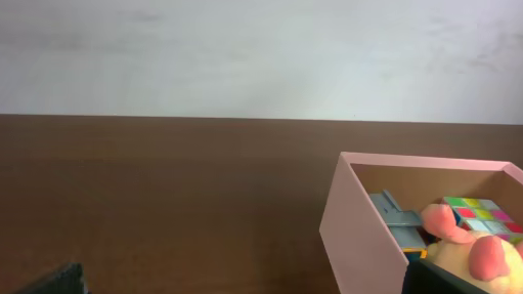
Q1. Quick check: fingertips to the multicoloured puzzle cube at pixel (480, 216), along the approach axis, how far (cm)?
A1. 20.3 centimetres

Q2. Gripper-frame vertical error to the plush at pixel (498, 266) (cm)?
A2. 9.2 centimetres down

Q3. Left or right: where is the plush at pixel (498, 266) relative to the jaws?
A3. Right

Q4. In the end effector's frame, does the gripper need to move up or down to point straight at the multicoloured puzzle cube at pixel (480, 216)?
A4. Down

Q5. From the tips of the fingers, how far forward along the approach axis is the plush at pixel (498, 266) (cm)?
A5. 9.9 centimetres

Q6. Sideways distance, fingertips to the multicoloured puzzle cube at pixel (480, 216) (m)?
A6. 0.233 metres right

